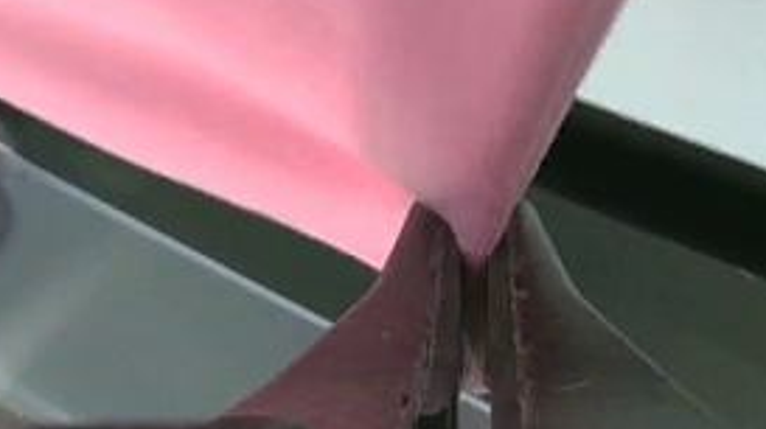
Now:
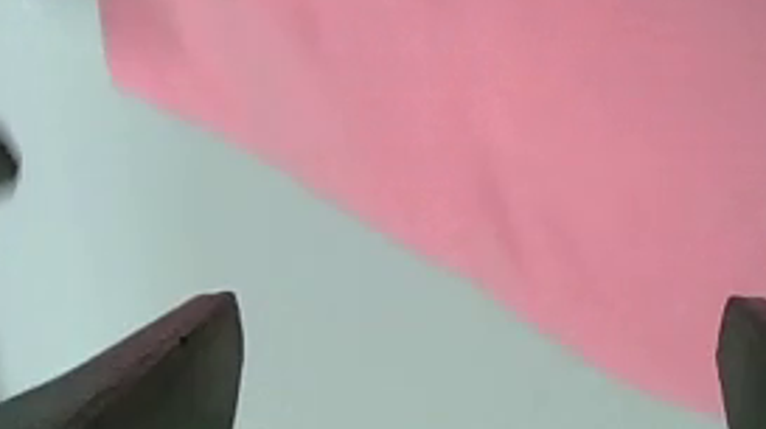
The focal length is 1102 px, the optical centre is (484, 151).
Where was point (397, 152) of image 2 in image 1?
out of view
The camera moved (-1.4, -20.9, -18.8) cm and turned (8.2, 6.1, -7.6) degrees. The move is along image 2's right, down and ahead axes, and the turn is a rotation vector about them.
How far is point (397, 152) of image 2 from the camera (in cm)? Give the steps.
Same point in image 1: out of view, so can't triangulate
Estimated depth ≈ 32.0 cm
